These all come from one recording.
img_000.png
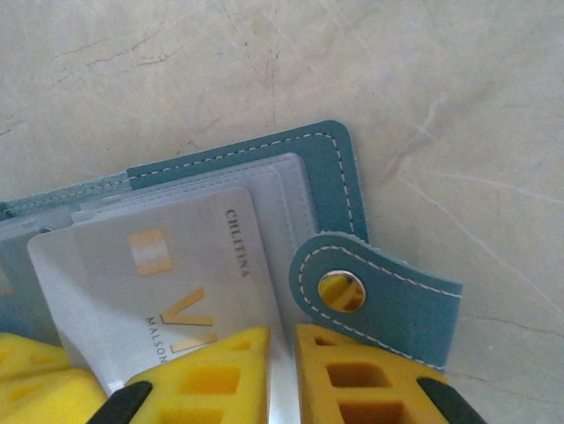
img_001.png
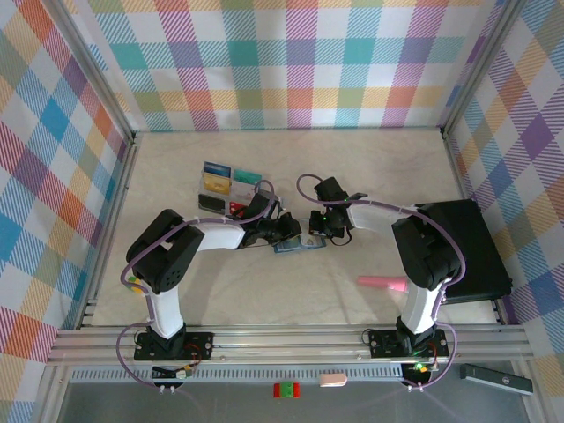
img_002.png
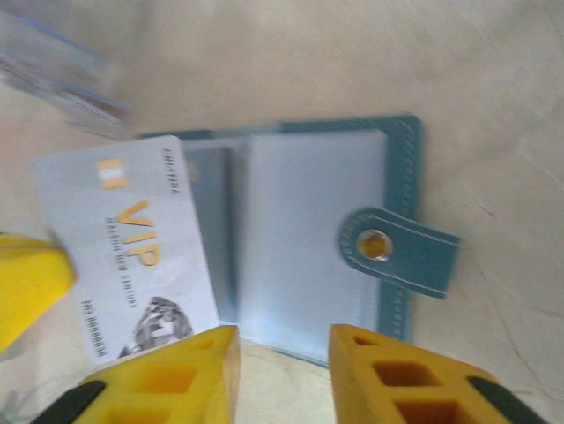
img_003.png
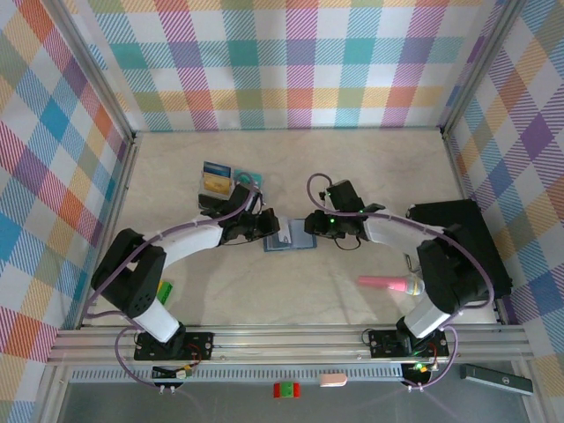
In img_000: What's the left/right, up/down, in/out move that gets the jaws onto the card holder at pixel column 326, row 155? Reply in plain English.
The three-part move needed to put the fingertips on the card holder at pixel column 326, row 155 is 1.0 centimeters right, 4.8 centimeters up and 1.3 centimeters forward.
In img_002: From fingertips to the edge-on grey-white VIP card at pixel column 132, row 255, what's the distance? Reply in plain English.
The gap between the jaw tips and the edge-on grey-white VIP card at pixel column 132, row 255 is about 7.7 centimeters.
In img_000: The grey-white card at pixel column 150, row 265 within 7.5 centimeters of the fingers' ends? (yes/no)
Yes.
